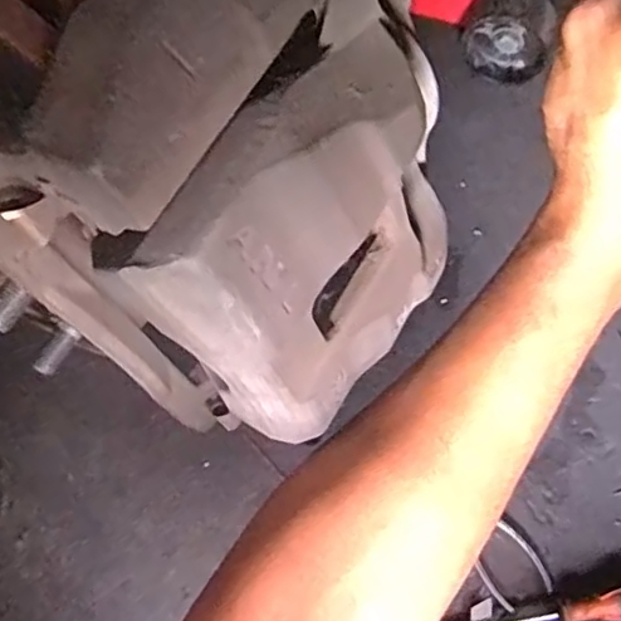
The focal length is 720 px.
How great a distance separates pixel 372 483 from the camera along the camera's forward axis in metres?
0.26

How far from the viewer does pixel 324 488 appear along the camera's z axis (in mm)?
275

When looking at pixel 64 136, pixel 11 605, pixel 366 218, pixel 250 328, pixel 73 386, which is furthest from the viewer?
pixel 73 386

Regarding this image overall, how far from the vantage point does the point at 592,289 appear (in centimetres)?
27.3

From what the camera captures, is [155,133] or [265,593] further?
[265,593]

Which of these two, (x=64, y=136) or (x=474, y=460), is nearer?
(x=64, y=136)

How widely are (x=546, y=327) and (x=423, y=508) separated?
3.29 inches

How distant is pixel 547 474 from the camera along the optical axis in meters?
0.63

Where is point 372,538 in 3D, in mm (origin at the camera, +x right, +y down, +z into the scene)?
(23, 84, 255)

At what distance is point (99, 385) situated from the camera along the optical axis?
685 mm

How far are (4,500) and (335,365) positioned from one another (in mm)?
491

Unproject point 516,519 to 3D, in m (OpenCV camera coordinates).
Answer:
(0.186, 0.189, 0.614)

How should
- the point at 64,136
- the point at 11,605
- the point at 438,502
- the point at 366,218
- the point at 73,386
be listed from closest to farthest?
the point at 64,136 < the point at 366,218 < the point at 438,502 < the point at 11,605 < the point at 73,386

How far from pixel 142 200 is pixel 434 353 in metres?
0.14

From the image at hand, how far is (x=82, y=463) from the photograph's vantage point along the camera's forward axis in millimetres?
658

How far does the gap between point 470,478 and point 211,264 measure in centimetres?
13.3

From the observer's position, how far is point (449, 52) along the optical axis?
79.5 centimetres

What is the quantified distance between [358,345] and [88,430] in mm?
466

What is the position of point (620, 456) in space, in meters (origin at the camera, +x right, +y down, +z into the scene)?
(0.291, 0.137, 0.634)

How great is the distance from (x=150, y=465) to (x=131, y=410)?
0.06 m

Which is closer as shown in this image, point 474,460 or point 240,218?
point 240,218

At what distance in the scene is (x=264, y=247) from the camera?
8.32 inches

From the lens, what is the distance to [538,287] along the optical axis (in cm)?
27.2
